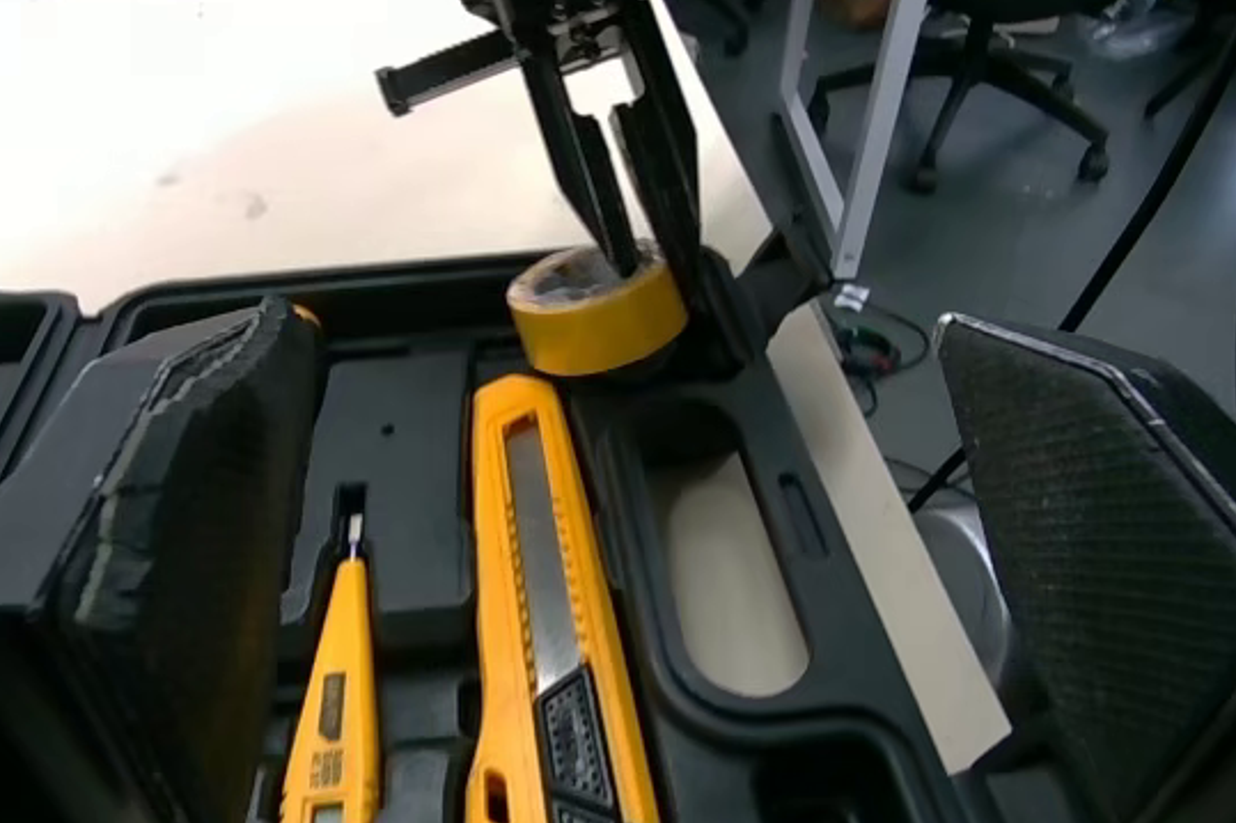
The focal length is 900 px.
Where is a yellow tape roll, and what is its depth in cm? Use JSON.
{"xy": [604, 308], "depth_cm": 22.9}
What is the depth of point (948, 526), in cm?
23.8
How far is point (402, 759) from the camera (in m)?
0.173
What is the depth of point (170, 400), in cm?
6.6
